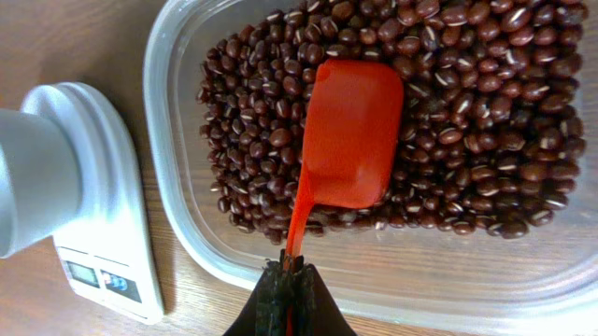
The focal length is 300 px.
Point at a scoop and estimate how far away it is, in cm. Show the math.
Location: (356, 103)
Endpoints: (302, 157), (391, 171)
Apparent size = √((391 − 302)² + (171 − 157)²) = 90 px
True size ≈ 3.1 cm
Distance = focal length × true size / apparent size = 300 × 3.1 / 90 = 10.3 cm
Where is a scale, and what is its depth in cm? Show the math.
Location: (103, 241)
Endpoints: (66, 83), (123, 314)
Apparent size = √((123 − 66)² + (314 − 83)²) = 238 px
True size ≈ 21.9 cm
Distance = focal length × true size / apparent size = 300 × 21.9 / 238 = 27.6 cm
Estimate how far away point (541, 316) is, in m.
0.131
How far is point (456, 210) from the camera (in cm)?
11.1
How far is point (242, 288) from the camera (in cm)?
22.3
